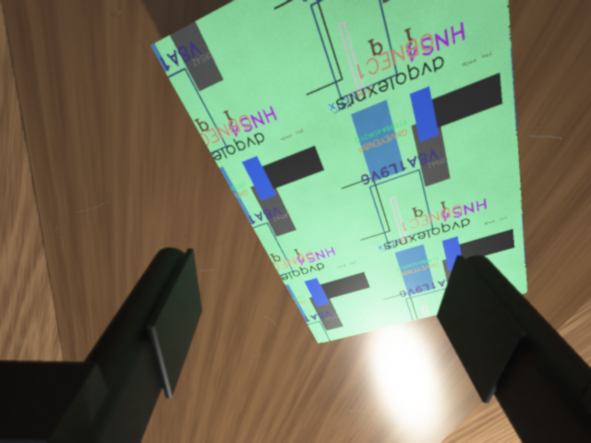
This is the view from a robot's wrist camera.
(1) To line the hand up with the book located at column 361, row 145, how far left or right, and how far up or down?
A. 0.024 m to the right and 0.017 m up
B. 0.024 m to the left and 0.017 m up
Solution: A
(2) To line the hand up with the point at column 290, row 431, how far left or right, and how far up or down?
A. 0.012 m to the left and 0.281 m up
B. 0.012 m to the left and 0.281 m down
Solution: B
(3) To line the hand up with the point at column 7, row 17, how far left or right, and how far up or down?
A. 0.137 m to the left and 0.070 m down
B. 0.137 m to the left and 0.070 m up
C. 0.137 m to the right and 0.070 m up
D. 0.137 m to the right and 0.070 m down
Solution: B
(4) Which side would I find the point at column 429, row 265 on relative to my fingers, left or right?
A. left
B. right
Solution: B
